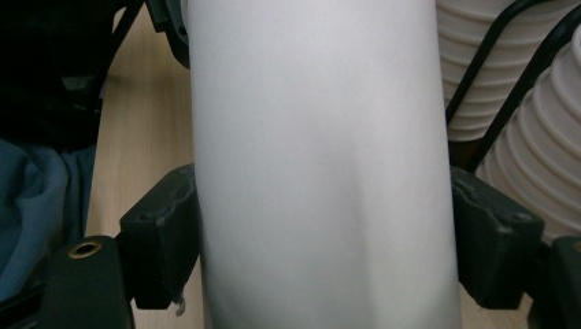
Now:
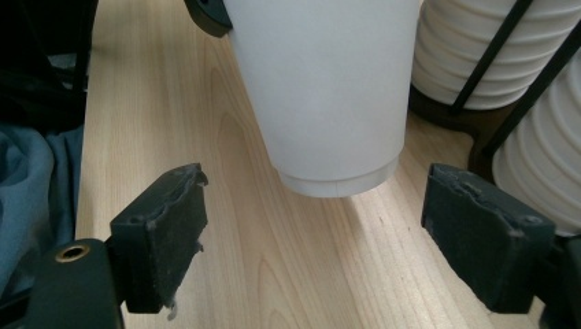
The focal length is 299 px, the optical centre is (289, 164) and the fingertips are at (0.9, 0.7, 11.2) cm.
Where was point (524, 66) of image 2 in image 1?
[487, 106]
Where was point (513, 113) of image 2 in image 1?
[484, 139]
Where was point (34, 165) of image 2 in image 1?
[52, 180]
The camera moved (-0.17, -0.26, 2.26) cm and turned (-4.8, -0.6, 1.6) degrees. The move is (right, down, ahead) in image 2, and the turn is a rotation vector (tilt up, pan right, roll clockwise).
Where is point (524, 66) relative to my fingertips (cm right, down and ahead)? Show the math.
In image 1: (487, 106)
Lens distortion: small
Without the rotation = (487, 106) rotated by (4.8, 0.6, -1.6) degrees = (494, 73)
Shift in x = 494 - 524 = -30 px
Pixels from centre = 494 - 289 = 205 px
Depth = (focal length × move right - pixels from centre × move ahead) / shift = (299 × (-0.17) - 205 × 2.26) / (-30) = (-50.83 - 463.3) / (-30) = -514.13 / (-30) = 17.1 cm
Right of the camera ≈ 13.6 cm
Down from the camera ≈ -5.6 cm
Offset = (right, down, depth) - fingertips = (13.6, -5.6, 17.1) - (0.9, 0.7, 11.2) = (12.7, -6.3, 5.9) cm
Is that point where the fingertips would close? no
